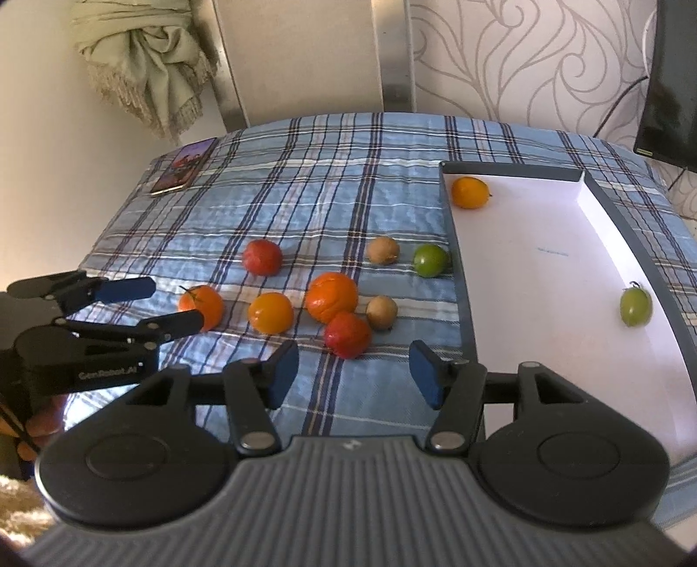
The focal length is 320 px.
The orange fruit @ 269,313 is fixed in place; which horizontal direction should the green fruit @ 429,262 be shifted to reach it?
left
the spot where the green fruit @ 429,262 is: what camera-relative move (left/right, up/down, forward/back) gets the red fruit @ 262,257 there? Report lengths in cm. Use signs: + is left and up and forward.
(-13.6, -0.5, -1.8)
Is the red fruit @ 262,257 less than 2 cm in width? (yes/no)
No.
